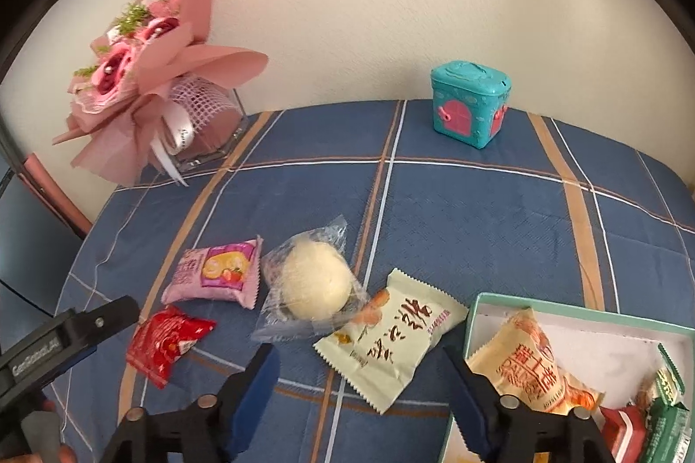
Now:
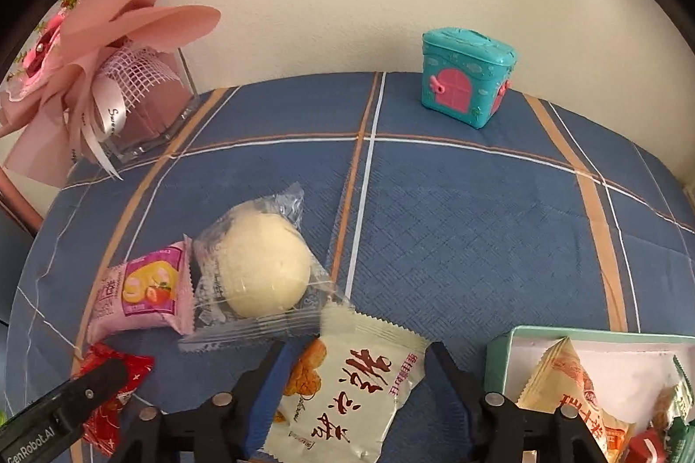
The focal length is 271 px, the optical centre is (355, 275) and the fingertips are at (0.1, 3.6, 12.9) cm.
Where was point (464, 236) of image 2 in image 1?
[458, 233]
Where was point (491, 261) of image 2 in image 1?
[476, 252]
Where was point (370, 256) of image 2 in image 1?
[385, 248]
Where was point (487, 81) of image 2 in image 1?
[482, 109]
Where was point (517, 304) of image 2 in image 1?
[495, 283]
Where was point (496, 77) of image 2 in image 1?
[489, 106]
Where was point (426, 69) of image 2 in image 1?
[435, 101]
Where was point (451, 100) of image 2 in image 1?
[456, 126]
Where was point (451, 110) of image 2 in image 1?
[456, 134]
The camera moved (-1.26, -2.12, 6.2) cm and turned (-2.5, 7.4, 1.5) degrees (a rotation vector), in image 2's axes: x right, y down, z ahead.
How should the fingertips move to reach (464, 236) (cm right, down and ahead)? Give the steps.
In image 1: (458, 233)
Lens distortion: small
Corrected for the turn = (458, 233) rotated by (2.5, -7.4, -1.5) degrees = (419, 221)
Shift in x = 419 - 464 = -45 px
Pixels from centre = 419 - 355 = 64 px
Depth = (focal length · move right - pixels from centre · move ahead) / shift = (271 · (-1.26) - 64 · 6.2) / (-45) = (-341.46 - 396.8) / (-45) = -738.26 / (-45) = 16.4 cm
Right of the camera ≈ 7.1 cm
Down from the camera ≈ -2.5 cm
From the fingertips = (right, down, depth) - fingertips = (7.1, -2.5, 16.4) - (0.1, 3.6, 12.9) = (7.0, -6.1, 3.5) cm
Would the fingertips close on that exact spot? no
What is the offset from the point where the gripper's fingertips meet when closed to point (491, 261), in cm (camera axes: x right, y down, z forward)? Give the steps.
In image 1: (476, 252)
Lens distortion: small
Corrected for the turn = (476, 252) rotated by (2.5, -7.4, -1.5) degrees = (436, 239)
Shift in x = 436 - 491 = -55 px
Pixels from centre = 436 - 355 = 81 px
Depth = (focal length · move right - pixels from centre · move ahead) / shift = (271 · (-1.26) - 81 · 6.2) / (-55) = (-341.46 - 502.2) / (-55) = -843.66 / (-55) = 15.3 cm
Right of the camera ≈ 8.5 cm
Down from the camera ≈ -0.8 cm
From the fingertips = (right, down, depth) - fingertips = (8.5, -0.8, 15.3) - (0.1, 3.6, 12.9) = (8.4, -4.4, 2.4) cm
Would the fingertips close on that exact spot? no
